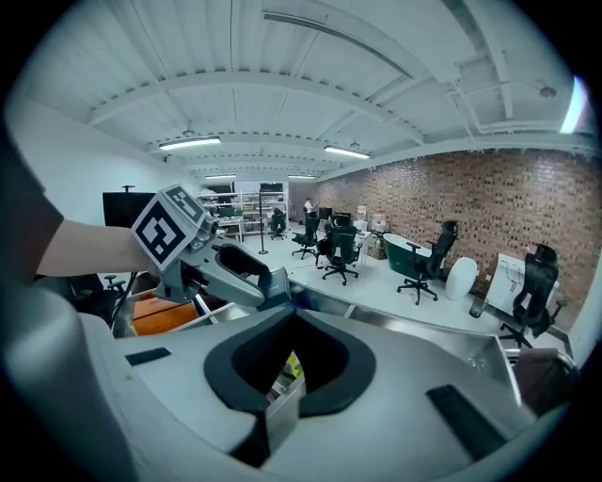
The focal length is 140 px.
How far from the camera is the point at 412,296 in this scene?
5.744ft

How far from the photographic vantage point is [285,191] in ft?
15.643

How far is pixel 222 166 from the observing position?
13.548 feet

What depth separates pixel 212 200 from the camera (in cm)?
468.7

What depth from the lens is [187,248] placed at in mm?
154

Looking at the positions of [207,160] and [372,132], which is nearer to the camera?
[372,132]

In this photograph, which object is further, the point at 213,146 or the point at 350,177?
the point at 350,177

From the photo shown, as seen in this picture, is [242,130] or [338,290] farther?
[242,130]

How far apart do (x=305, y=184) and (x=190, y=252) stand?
17.695 feet

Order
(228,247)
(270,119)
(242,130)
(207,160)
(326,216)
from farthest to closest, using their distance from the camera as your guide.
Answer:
1. (326,216)
2. (207,160)
3. (242,130)
4. (270,119)
5. (228,247)

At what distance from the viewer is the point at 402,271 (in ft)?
7.806

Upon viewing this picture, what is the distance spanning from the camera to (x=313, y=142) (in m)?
3.002

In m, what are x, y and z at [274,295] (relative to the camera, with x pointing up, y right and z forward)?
(-0.078, -0.033, 0.191)

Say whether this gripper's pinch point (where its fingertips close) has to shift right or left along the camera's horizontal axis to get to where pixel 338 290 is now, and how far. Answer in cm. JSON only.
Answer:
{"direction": "right", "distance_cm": 65.6}

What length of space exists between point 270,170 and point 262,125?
7.695ft

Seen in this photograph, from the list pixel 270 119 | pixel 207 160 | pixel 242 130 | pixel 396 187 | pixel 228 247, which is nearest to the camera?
pixel 228 247

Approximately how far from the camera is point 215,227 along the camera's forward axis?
0.662 feet

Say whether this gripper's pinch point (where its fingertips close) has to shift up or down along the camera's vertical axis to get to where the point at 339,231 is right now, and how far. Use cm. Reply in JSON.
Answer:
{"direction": "up", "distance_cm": 18.3}

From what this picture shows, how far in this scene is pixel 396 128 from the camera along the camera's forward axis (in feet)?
5.875

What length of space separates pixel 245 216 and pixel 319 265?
3.546 m

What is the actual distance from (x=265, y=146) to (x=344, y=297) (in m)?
3.897

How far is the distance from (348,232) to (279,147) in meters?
2.978

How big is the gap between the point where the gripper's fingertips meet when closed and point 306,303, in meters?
0.298

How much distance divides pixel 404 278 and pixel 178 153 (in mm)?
6217

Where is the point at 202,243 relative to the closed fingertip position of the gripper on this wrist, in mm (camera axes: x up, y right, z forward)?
(48, -122, 66)

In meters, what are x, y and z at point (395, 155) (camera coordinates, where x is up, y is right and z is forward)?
(1.984, 2.322, 2.667)

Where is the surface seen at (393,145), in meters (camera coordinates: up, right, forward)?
(2.272, 2.322, 2.654)
